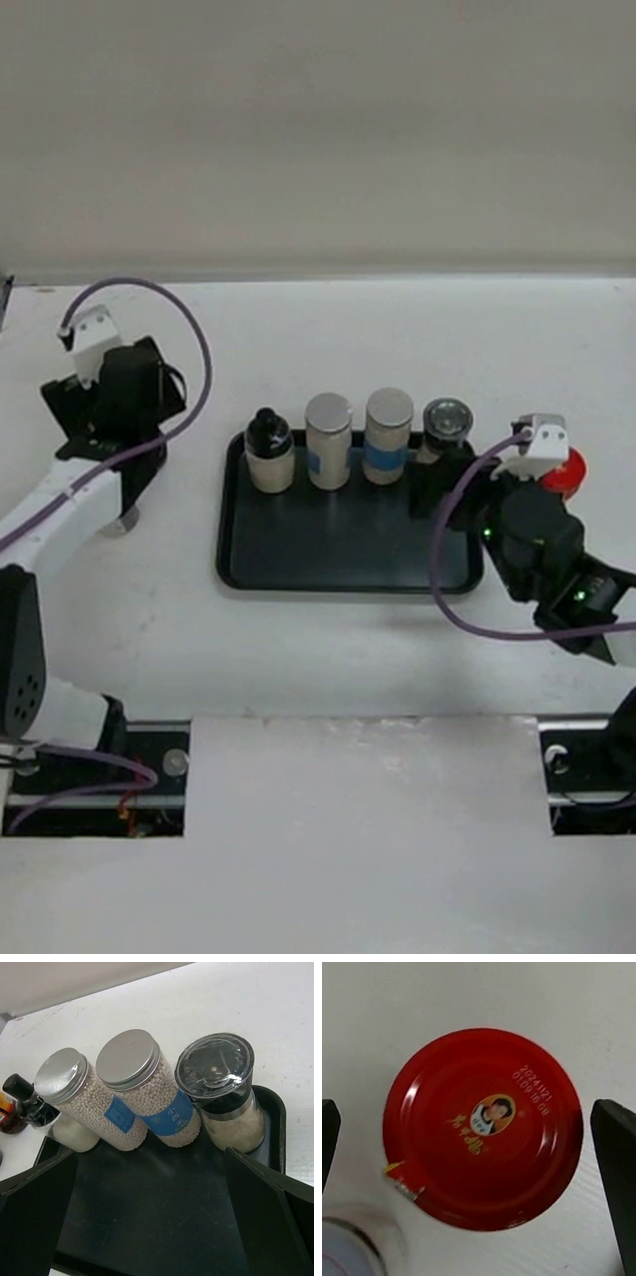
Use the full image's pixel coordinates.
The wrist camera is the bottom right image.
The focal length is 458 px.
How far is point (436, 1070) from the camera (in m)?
0.149
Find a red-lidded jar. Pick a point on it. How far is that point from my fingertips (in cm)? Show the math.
Where the fingertips would meet: pixel (462, 1111), depth: about 14.9 cm
Red-lidded jar: pixel (484, 1127), depth: about 14.6 cm
Ahead = object depth - fingertip depth = 14.6 - 14.9 = -0.3 cm
Right of the fingertips: about 0.7 cm
Down from the fingertips: about 0.5 cm
Total distance = sqrt(ahead^2 + right^2 + down^2) = sqrt((-0.3)^2 + 0.7^2 + 0.5^2) = 0.9 cm
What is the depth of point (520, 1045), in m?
0.154
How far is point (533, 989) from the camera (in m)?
0.302
